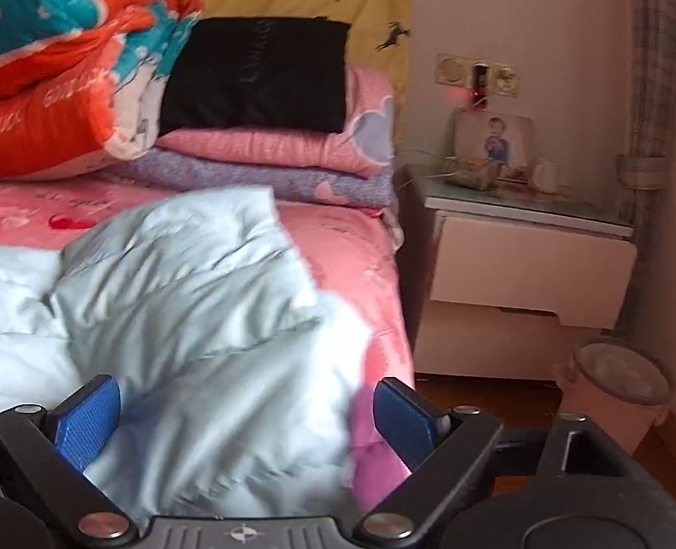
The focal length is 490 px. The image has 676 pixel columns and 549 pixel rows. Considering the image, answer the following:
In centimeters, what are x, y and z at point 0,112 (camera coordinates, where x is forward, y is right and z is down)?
(73.3, -64.0, -31.9)

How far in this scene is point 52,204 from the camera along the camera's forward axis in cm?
73.2

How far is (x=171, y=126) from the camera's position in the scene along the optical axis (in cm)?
85.6

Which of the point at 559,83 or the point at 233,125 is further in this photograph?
the point at 559,83

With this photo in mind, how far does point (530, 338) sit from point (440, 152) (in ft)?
1.844

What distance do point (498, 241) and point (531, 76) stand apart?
0.603 meters

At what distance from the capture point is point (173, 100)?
33.53 inches

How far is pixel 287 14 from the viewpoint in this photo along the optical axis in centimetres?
109.1

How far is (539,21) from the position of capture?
117.2cm

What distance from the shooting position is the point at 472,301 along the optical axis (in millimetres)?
1002

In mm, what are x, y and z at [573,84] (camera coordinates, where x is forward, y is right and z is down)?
(1228, 715, -541)

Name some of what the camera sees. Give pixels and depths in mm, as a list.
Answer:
- pink bin (616, 383): 796 mm
- white nightstand (525, 259): 974 mm
- black cushion (256, 75): 850 mm

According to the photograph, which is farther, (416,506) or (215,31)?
(215,31)

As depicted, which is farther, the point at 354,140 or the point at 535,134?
the point at 535,134

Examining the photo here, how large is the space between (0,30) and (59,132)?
0.741 ft

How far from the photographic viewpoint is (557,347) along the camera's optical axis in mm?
1056

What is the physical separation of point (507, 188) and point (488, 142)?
0.564ft

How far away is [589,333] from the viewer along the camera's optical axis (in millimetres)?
1033
